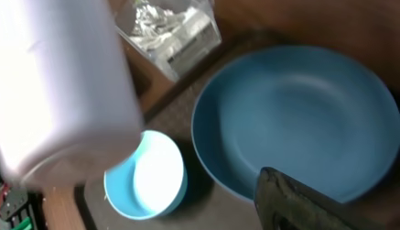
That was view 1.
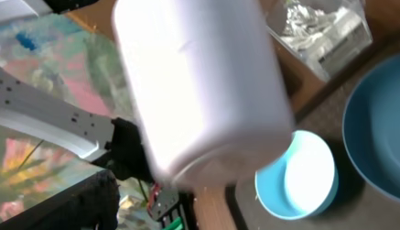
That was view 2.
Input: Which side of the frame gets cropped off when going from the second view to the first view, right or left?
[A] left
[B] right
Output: A
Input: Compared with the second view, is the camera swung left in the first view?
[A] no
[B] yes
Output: A
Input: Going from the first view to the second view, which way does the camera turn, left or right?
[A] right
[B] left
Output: B
